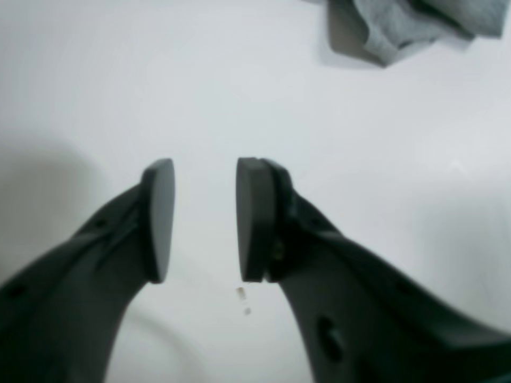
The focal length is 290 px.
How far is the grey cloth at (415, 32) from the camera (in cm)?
27.2
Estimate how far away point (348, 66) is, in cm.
27.6
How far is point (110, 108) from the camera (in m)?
0.272
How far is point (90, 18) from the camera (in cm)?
28.5
